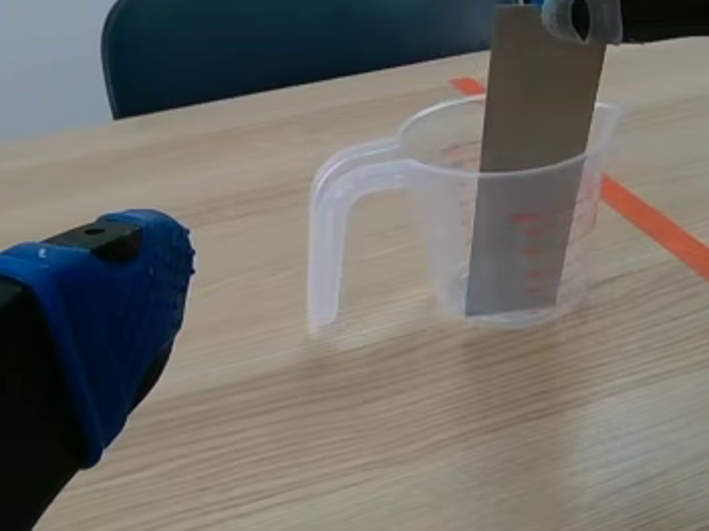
Which of the surface at <210, 109> and the surface at <41, 461> is the camera farther from? the surface at <210, 109>
Give me the depth of the grey metal plate located at <542, 89>. A rough figure will do. Write numbers in words. twenty-eight centimetres
What's the distance between the surface at <681, 175> and the grey metal plate located at <542, 89>? A rough figure will do. Write numbers in words. twenty-three centimetres
Could you estimate how far the surface at <419, 107> is from the camera? A rough figure will do. Write numbers in words. sixty-two centimetres
